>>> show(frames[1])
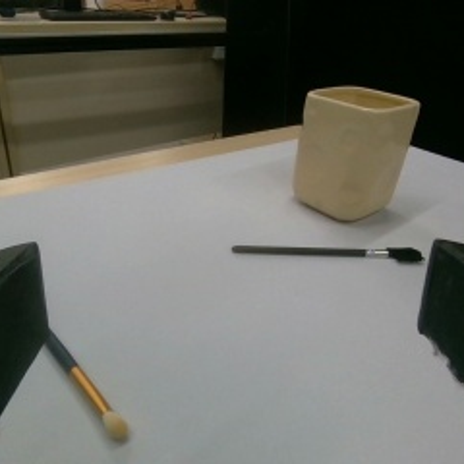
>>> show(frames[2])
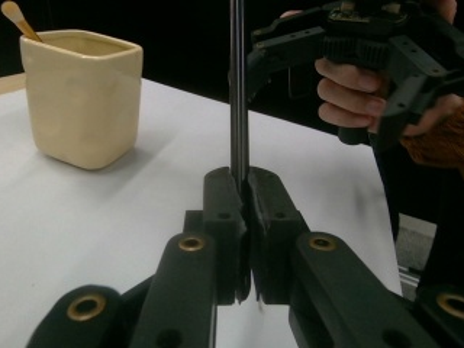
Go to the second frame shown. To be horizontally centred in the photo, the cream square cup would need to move right.
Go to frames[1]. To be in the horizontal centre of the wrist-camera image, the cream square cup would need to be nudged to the left.
